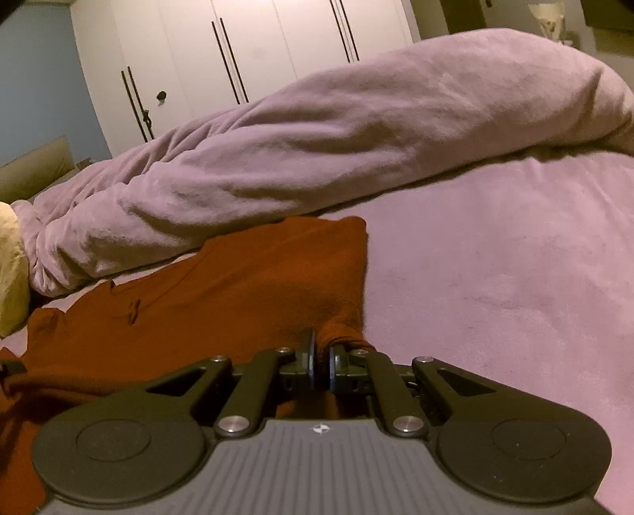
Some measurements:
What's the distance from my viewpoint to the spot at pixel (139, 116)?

Roughly 169 cm.

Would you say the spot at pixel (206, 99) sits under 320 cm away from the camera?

Yep.

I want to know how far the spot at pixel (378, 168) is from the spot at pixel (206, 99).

I get 193 cm.

